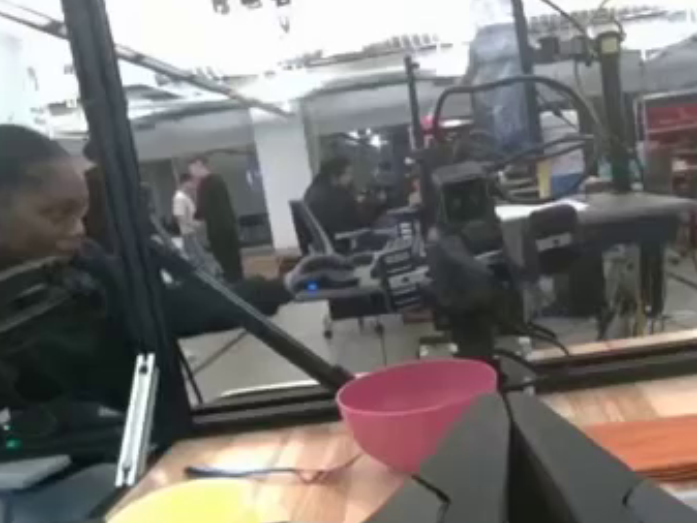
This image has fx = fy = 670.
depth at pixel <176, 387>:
0.80m
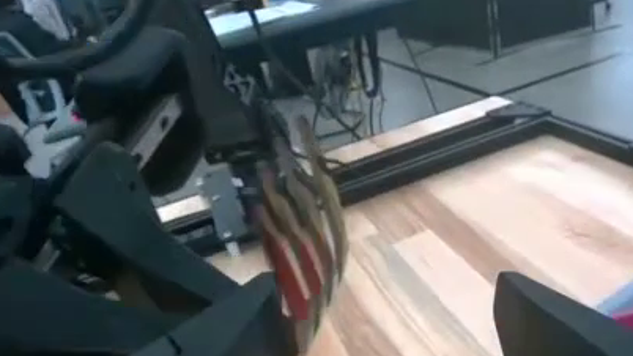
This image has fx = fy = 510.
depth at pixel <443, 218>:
0.52m
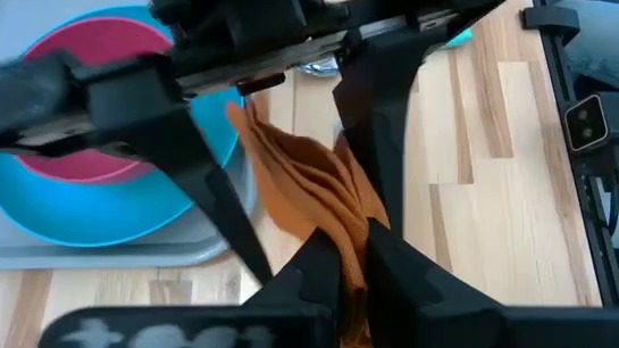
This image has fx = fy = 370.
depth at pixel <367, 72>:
0.13m
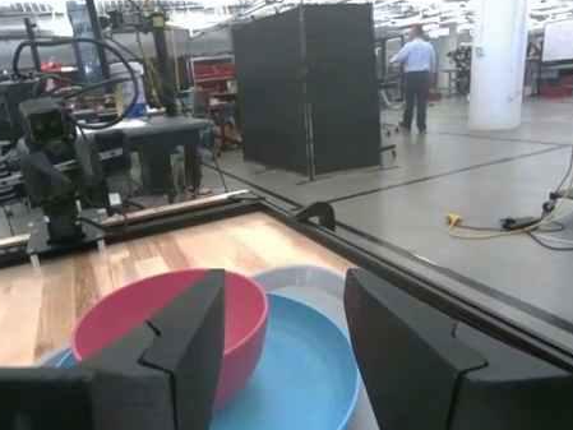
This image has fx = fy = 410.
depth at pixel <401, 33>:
5.28m
